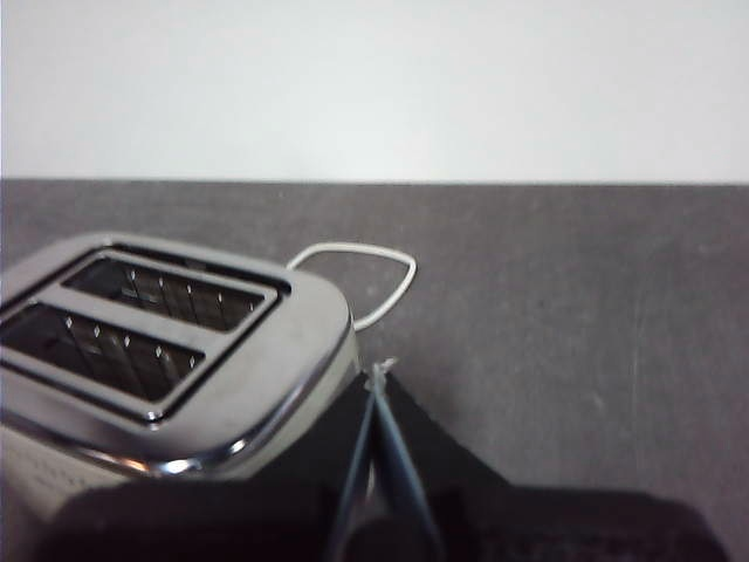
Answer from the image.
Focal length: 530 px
> Along the approach direction, how far is the toaster @ <177, 341> past the fingertips?
14.3 centimetres.
> can u tell if the toaster @ <177, 341> is left or right of gripper
Left.
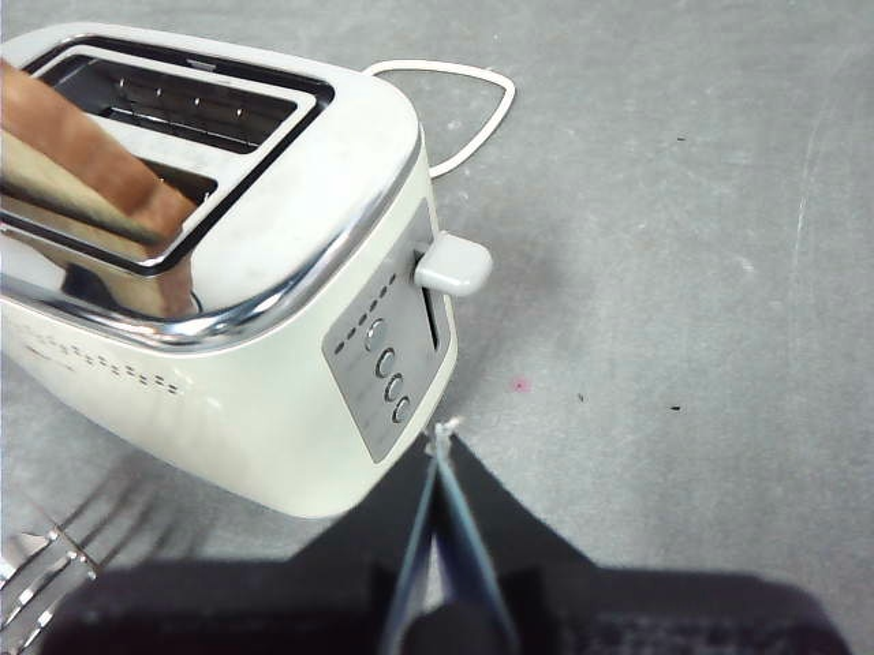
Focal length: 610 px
> Along the approach direction, how far is the lever knob @ <454, 264> past the fingertips?
14.4 centimetres.
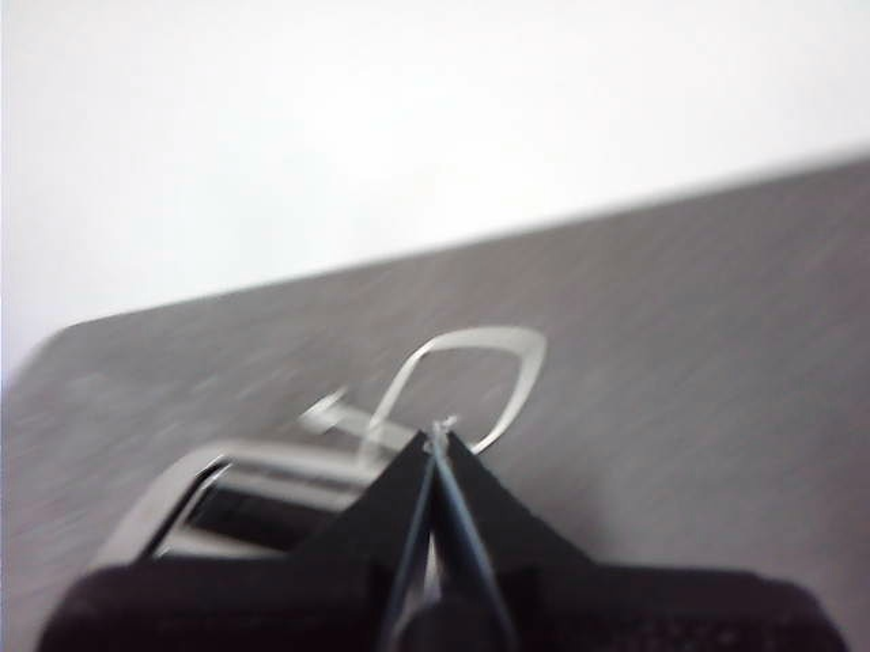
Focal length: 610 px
> Along the approach direction, how far is the toaster @ <204, 500> past the fingertips?
22.9 centimetres.
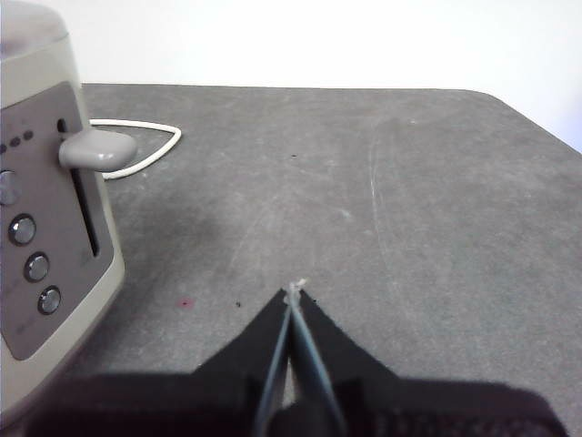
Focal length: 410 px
> Along the approach direction, how far is the grey button lever @ <99, 149> past the fingertips?
8.2 centimetres.
